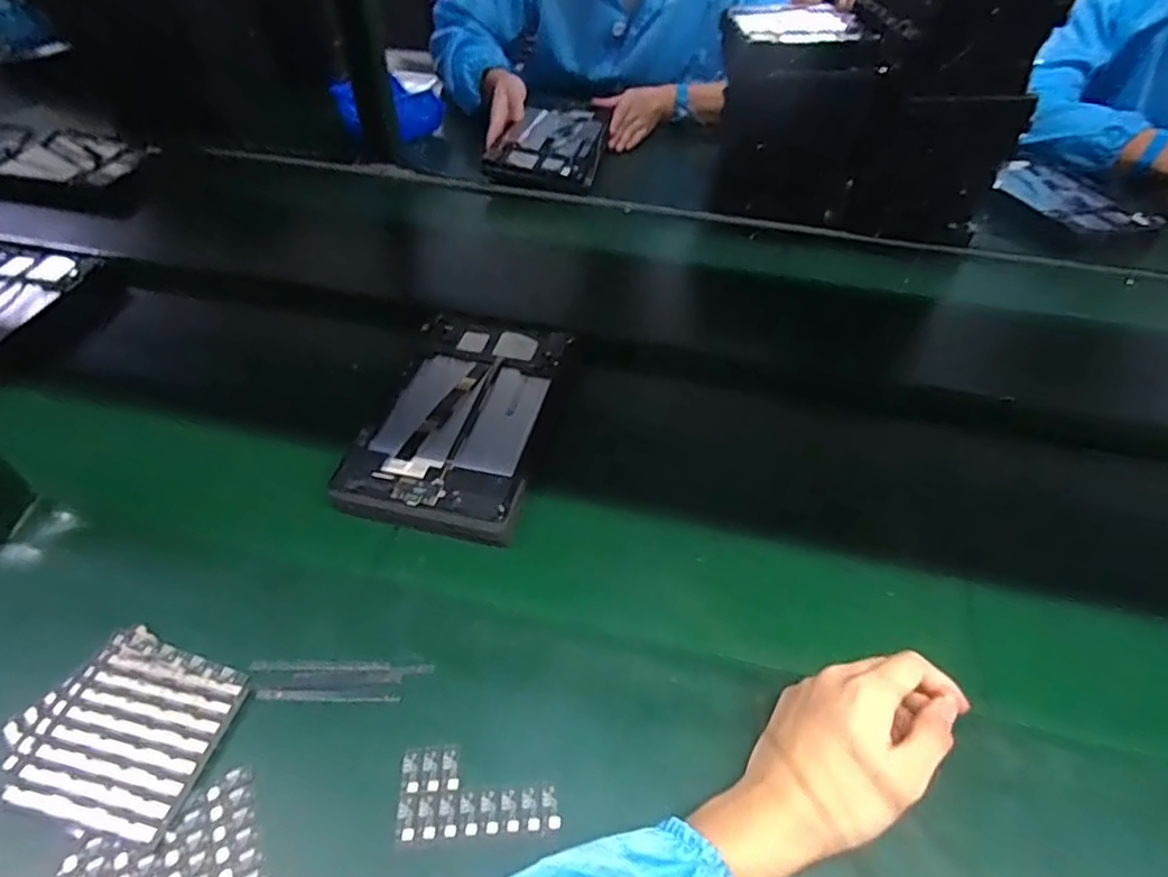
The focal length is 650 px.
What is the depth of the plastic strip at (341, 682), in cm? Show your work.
Edge pixels: (248, 670), (433, 672)
Actual size ~ 12.6 cm
Apparent size = sqrt((433 - 248)**2 + (672 - 670)**2) = 185 px
Depth = focal length * actual size / apparent size = 650 * 12.6 / 185 = 44.3 cm
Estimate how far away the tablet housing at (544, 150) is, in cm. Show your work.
Edge pixels: (485, 154), (601, 153)
Actual size ~ 17.5 cm
Apparent size = sqrt((601 - 485)**2 + (154 - 153)**2) = 116 px
Depth = focal length * actual size / apparent size = 650 * 17.5 / 116 = 98.1 cm
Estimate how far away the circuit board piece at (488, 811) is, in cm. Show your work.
Edge pixels: (397, 801), (554, 788)
Actual size ~ 9.6 cm
Apparent size = sqrt((554 - 397)**2 + (801 - 788)**2) = 158 px
Depth = focal length * actual size / apparent size = 650 * 9.6 / 158 = 39.5 cm
